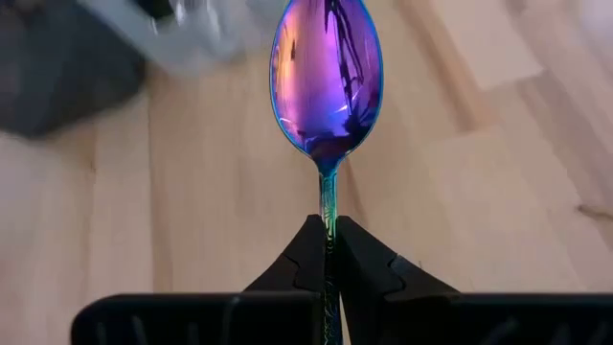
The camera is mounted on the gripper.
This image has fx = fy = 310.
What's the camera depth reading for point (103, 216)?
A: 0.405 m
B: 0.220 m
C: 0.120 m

B: 0.220 m

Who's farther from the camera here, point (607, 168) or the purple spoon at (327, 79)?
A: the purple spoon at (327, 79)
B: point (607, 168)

B: point (607, 168)

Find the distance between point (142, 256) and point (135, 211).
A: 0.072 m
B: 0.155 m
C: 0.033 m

C: 0.033 m

